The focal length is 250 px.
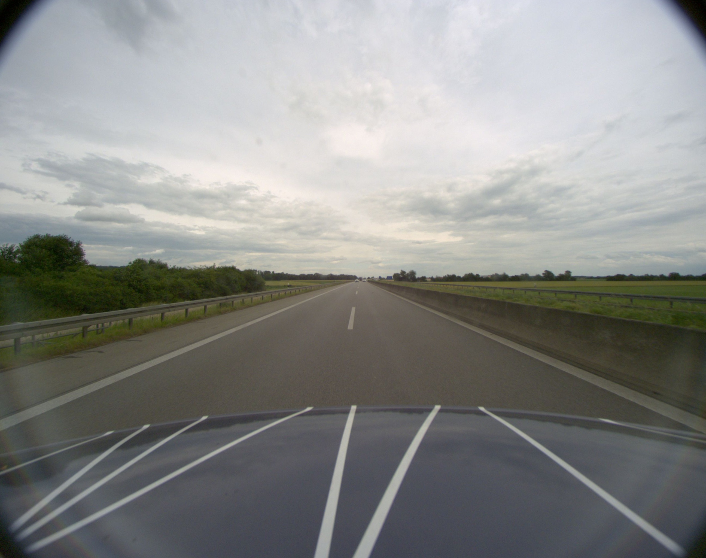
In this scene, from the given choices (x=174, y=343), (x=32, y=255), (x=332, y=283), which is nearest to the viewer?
(x=174, y=343)

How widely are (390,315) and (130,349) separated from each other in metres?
8.78

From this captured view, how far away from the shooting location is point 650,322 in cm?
431

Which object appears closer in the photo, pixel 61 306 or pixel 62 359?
pixel 62 359

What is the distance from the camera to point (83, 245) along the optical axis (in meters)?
38.7

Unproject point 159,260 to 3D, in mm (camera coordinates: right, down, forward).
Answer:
(-57325, -6131, 73004)

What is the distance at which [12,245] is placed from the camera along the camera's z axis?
37.0 meters

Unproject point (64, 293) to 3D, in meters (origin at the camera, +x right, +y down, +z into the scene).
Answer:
(-26.82, 1.06, 22.92)

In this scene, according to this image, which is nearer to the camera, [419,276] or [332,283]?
[332,283]

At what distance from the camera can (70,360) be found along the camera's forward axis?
5603mm

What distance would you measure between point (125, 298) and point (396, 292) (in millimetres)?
30492

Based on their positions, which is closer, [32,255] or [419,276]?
[32,255]

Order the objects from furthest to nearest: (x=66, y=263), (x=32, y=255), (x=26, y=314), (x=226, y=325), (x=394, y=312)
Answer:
(x=66, y=263) → (x=32, y=255) → (x=26, y=314) → (x=394, y=312) → (x=226, y=325)

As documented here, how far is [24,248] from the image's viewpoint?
33236mm

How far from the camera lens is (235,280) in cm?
5352

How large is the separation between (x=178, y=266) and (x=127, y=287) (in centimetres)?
3933

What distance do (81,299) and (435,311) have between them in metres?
32.4

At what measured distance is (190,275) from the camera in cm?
4380

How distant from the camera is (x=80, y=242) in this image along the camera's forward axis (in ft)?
126

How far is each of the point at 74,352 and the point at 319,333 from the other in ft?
19.1

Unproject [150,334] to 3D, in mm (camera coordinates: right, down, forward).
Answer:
(-6470, 1684, 7874)

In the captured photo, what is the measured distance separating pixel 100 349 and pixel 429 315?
10571 mm

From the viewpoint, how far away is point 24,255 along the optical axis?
33.7 meters
